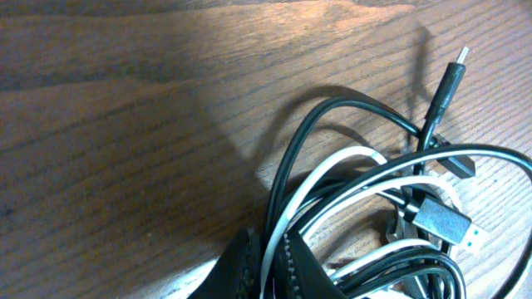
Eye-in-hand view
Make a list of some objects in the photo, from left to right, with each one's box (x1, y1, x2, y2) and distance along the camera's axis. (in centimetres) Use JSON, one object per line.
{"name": "black cable", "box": [263, 95, 420, 248], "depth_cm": 9.3}
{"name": "white cable", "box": [329, 238, 437, 281], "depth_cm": 11.1}
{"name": "black cable", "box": [337, 248, 466, 298], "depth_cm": 11.1}
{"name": "black cable", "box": [345, 265, 455, 297], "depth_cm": 10.7}
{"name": "black cable", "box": [413, 48, 469, 292], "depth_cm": 11.1}

